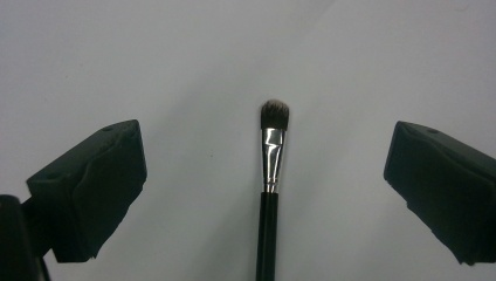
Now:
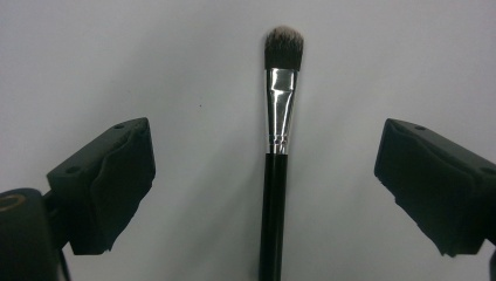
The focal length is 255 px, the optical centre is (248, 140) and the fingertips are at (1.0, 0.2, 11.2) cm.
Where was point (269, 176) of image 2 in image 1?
[263, 211]
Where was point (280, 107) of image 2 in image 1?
[272, 156]
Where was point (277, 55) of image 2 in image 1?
[270, 119]
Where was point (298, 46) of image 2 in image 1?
[285, 113]
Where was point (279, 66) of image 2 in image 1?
[271, 126]
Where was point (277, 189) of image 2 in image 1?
[270, 221]
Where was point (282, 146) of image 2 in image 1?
[274, 187]
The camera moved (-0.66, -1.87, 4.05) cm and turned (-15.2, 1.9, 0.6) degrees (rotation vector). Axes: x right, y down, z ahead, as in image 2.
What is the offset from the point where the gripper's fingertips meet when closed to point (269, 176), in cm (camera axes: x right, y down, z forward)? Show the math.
In image 1: (263, 211)
Lens distortion: small
With the camera's turn undone = (263, 211) rotated by (15.2, -1.9, -0.6) degrees = (254, 141)
Parallax in y = 141 - 176 = -35 px
Pixels from centre = 141 - 140 = 1 px
Depth = (focal length · move down - pixels from centre · move ahead) / parallax = (255 · (-1.87) - 1 · 4.05) / (-35) = (-476.85 - 4.05) / (-35) = -480.9 / (-35) = 13.7 cm
Right of the camera = (x - centre x) · depth / focal length = (269 - 248) · 13.7 / 255 = 1.1 cm
Down from the camera = (y - centre y) · depth / focal length = (176 - 140) · 13.7 / 255 = 1.9 cm
From the fingertips = (right, down, depth) - fingertips = (1.1, 1.9, 13.7) - (1.0, 0.2, 11.2) = (0.1, 1.7, 2.5) cm
Between the fingers? no
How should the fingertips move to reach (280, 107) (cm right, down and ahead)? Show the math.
In image 1: (272, 156)
Lens distortion: small
With the camera's turn undone = (272, 156) rotated by (15.2, -1.9, -0.6) degrees = (264, 87)
Parallax in y = 87 - 107 = -20 px
Pixels from centre = 87 - 140 = -53 px
Depth = (focal length · move down - pixels from centre · move ahead) / parallax = (255 · (-1.87) - (-53) · 4.05) / (-20) = (-476.85 - (-214.65)) / (-20) = -262.2 / (-20) = 13.1 cm
Right of the camera = (x - centre x) · depth / focal length = (280 - 248) · 13.1 / 255 = 1.6 cm
Down from the camera = (y - centre y) · depth / focal length = (107 - 140) · 13.1 / 255 = -1.7 cm
From the fingertips = (right, down, depth) - fingertips = (1.6, -1.7, 13.1) - (1.0, 0.2, 11.2) = (0.6, -1.9, 1.9) cm
Between the fingers? no
